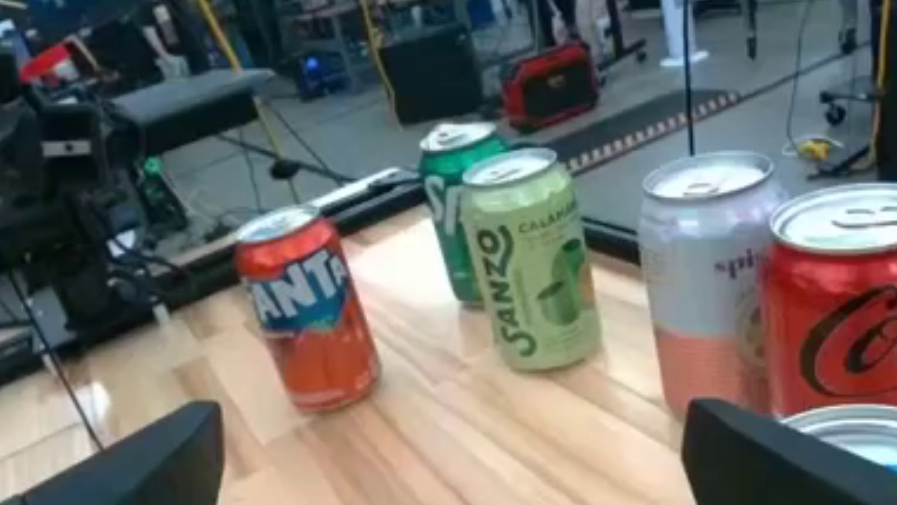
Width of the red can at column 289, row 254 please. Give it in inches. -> approx. 2.4 inches
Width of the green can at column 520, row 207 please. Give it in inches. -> approx. 2.4 inches
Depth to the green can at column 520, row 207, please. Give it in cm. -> approx. 41.1 centimeters
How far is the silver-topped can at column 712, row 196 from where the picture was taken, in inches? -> approx. 12.5 inches
